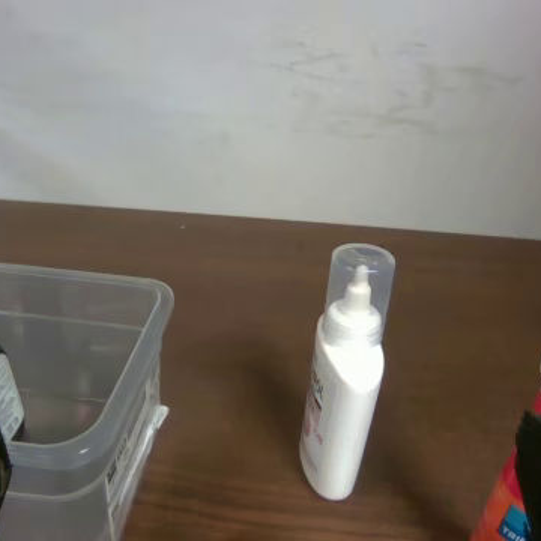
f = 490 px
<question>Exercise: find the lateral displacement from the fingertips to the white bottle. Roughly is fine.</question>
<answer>The lateral move that lines the hand up with the white bottle is 5 cm right.</answer>
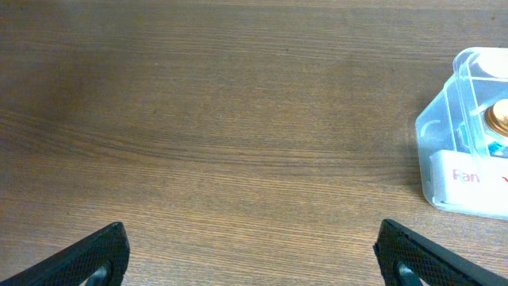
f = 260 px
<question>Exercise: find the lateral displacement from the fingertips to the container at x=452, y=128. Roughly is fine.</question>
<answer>The lateral move that lines the hand up with the container is 19 cm right.</answer>
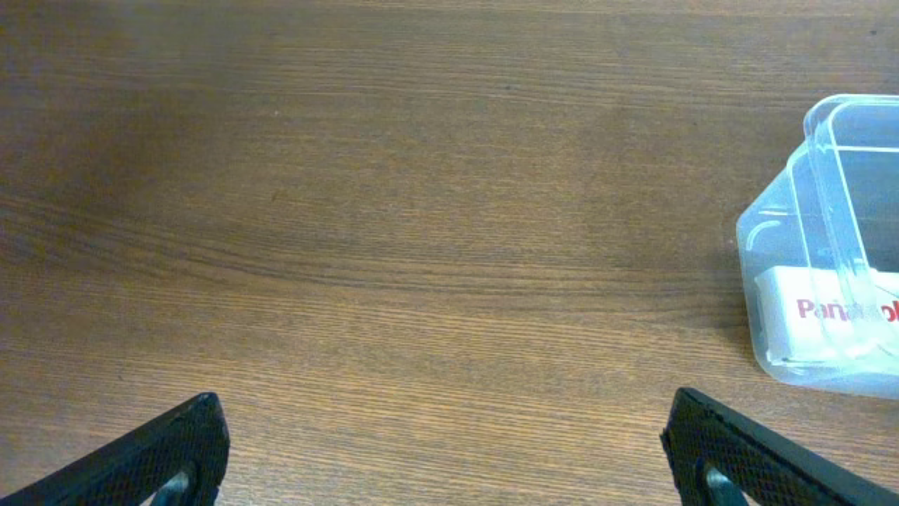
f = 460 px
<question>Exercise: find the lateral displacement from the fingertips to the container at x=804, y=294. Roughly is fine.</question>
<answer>The lateral move that lines the hand up with the container is 20 cm right.</answer>
